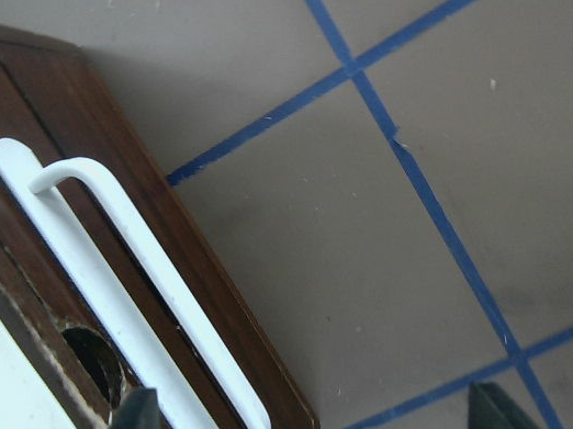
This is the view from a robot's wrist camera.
Estimate the distance from the camera to pixel <543, 428>.
1. 230 mm
2. 135 mm
3. 394 mm

3

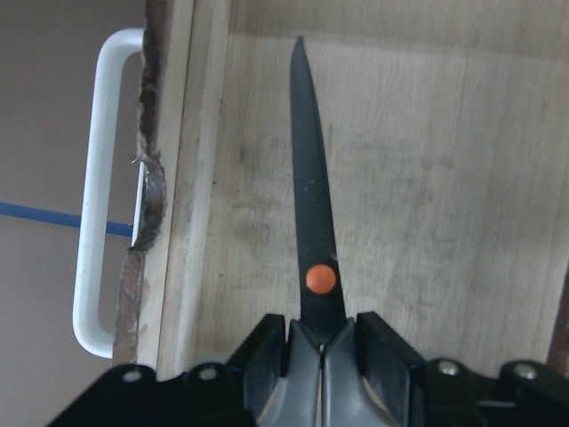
Estimate the distance from the camera to pixel <308, 29>.
1. 160 mm
2. 234 mm

2

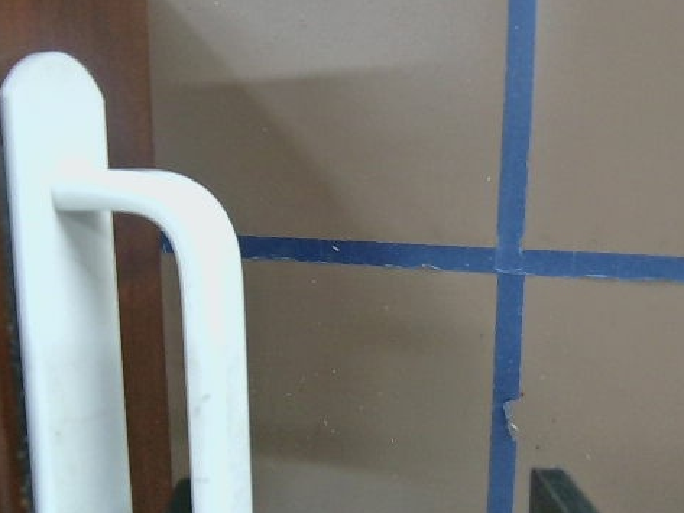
Estimate the distance from the camera to pixel <324, 337>.
1. 751 mm
2. 280 mm
3. 171 mm
4. 459 mm

2

